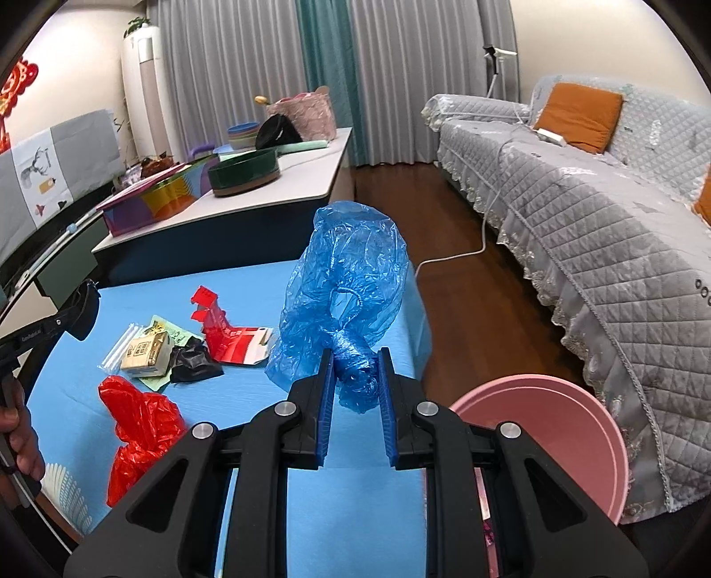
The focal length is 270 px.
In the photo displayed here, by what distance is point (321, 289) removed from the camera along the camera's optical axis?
0.126 m

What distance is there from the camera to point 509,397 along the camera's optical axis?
25.9cm

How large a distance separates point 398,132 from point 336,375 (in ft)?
7.274

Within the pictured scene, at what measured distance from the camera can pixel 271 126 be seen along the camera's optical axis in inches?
26.93

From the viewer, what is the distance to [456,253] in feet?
3.198

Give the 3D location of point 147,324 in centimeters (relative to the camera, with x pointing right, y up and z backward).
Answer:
(-32.8, -5.2, -33.7)

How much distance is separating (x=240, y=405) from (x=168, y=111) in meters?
2.330

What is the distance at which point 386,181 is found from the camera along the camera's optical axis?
5.643 ft

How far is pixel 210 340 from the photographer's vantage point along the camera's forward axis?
0.266 meters

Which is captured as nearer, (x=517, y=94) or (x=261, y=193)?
(x=261, y=193)

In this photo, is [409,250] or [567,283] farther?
[409,250]

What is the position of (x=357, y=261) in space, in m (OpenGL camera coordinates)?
(0.001, 0.014, -0.126)

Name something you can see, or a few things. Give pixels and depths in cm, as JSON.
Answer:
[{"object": "blue table", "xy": [249, 276], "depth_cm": 40.3}]

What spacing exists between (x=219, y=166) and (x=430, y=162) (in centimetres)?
198.2

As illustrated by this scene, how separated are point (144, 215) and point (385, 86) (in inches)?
77.63

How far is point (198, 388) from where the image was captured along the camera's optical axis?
249 mm

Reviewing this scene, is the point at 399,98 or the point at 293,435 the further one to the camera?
the point at 399,98

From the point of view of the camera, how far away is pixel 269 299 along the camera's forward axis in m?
0.353
